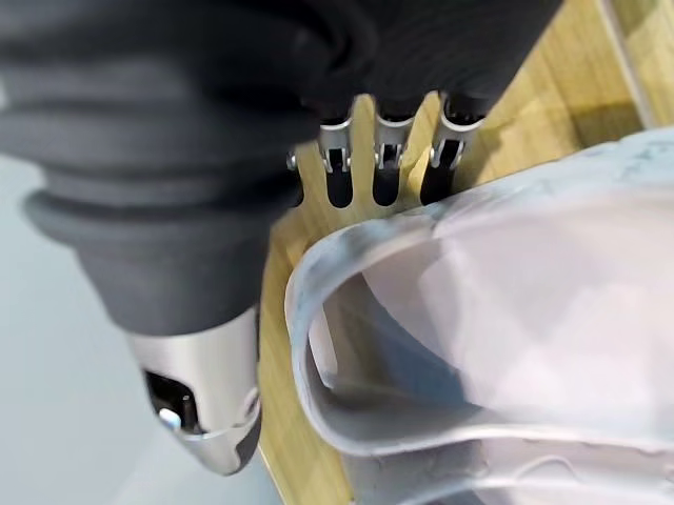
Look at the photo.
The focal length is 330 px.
> What is the depth value of the spot at pixel [659, 440]? Reply in plain English.
The spot at pixel [659, 440] appears at a camera distance of 127 millimetres.
> What is the depth value of the spot at pixel [581, 385]? Reply in plain English.
The spot at pixel [581, 385] appears at a camera distance of 131 millimetres.
> What is the depth value of the spot at pixel [391, 180]? Reply in plain English.
The spot at pixel [391, 180] appears at a camera distance of 147 millimetres.
> What is the depth value of the spot at pixel [317, 224]? Reply in plain English.
The spot at pixel [317, 224] appears at a camera distance of 193 millimetres.
> What is the depth value of the spot at pixel [616, 62]? Reply in plain English.
The spot at pixel [616, 62] appears at a camera distance of 107 millimetres.
> What is the depth value of the spot at pixel [206, 422]? Reply in plain English.
The spot at pixel [206, 422] appears at a camera distance of 68 millimetres.
